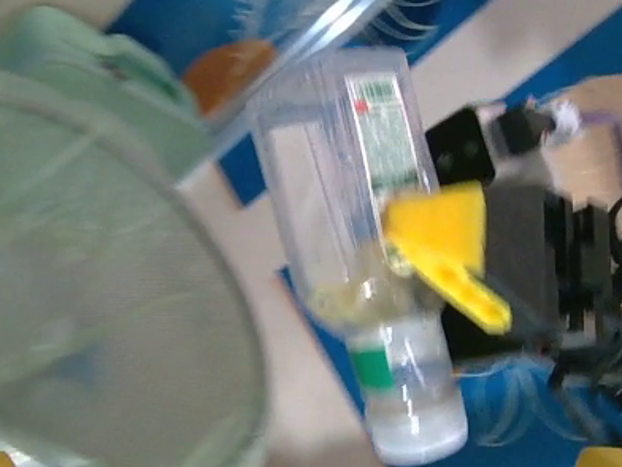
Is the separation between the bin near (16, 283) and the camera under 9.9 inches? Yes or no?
No
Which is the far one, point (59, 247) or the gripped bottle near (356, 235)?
point (59, 247)
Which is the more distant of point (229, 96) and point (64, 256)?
Point (229, 96).
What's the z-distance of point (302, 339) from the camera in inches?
I'd say 34.5 inches.
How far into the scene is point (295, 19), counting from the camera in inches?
About 34.0 inches.
